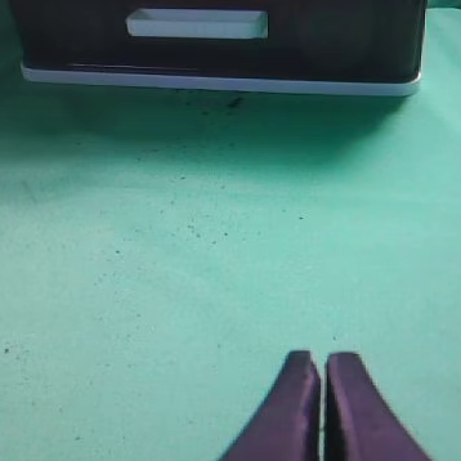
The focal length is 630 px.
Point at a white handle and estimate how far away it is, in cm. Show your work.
Position in the image: (144, 23)
Edge pixels: (126, 22), (267, 25)
Apparent size = sqrt((267 - 126)**2 + (25 - 22)**2) = 141 px
True size ~ 10.1 cm
Depth = focal length * true size / apparent size = 630 * 10.1 / 141 = 45.1 cm
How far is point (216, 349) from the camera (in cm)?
30.3
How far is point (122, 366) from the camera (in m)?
0.297
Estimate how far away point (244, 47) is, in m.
0.488
